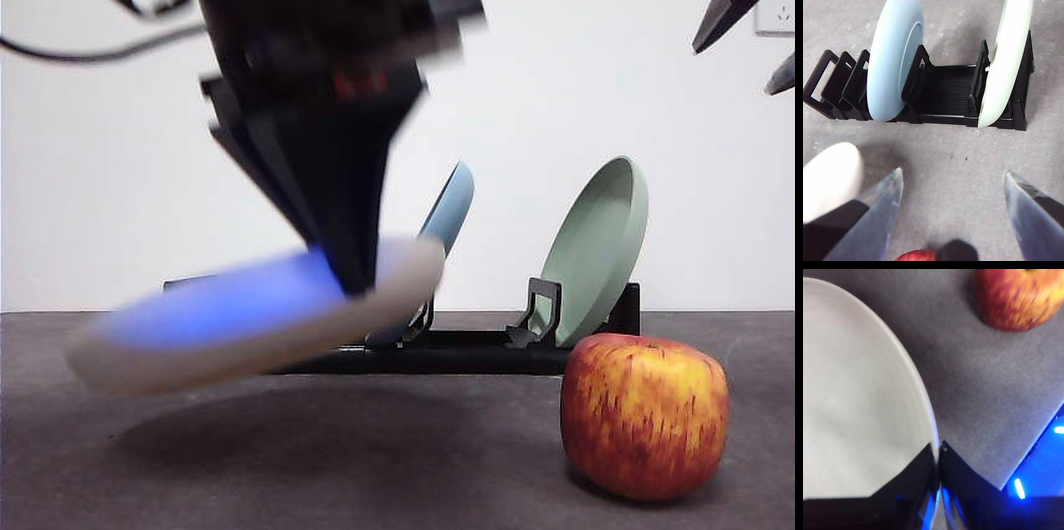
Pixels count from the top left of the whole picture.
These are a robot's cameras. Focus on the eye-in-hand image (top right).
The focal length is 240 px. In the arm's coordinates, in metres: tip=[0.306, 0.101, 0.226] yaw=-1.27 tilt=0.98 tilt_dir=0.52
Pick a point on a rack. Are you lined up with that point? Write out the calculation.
Rack: pixel (944, 97)
Spot straight below the gripper: (1004, 239)
Gap right in the image: about -0.077 m
Gap up in the image: about 0.230 m
Image right, in the arm's axes = (cos(yaw), sin(yaw)) = (cos(-1.27), sin(-1.27)) = (0.296, -0.955)
Image up, in the arm's axes = (-sin(yaw), cos(yaw)) = (0.955, 0.296)
Move = gap right * image right + gap up * image up = -0.077 * (0.296, -0.955) + 0.230 * (0.955, 0.296) = (0.197, 0.142) m
New position = tip + move = (0.306, 0.101) + (0.197, 0.142) = (0.503, 0.243) m
Length of the move = sqrt(0.197^2 + 0.142^2) = 0.243 m
Lined up (within 0.02 m)? 0.243 >= 0.02, so no
